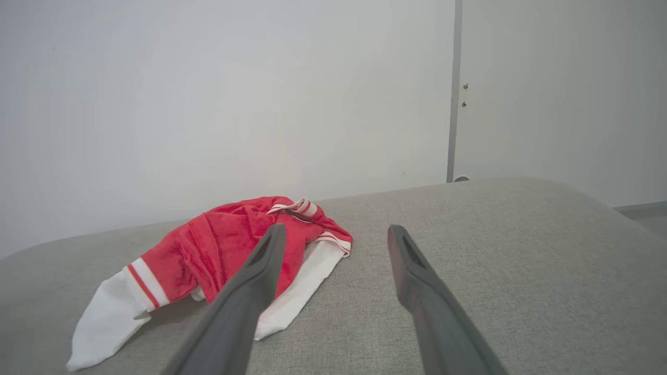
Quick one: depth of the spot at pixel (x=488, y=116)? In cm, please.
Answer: 58.0 centimeters
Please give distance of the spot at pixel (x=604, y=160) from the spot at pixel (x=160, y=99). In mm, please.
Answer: 1060 millimeters
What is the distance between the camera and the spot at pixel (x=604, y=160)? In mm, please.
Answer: 623 millimeters
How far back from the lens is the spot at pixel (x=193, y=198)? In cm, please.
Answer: 63.1 centimeters
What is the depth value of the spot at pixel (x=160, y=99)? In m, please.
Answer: 0.532 meters
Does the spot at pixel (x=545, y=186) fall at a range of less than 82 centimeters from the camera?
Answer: yes
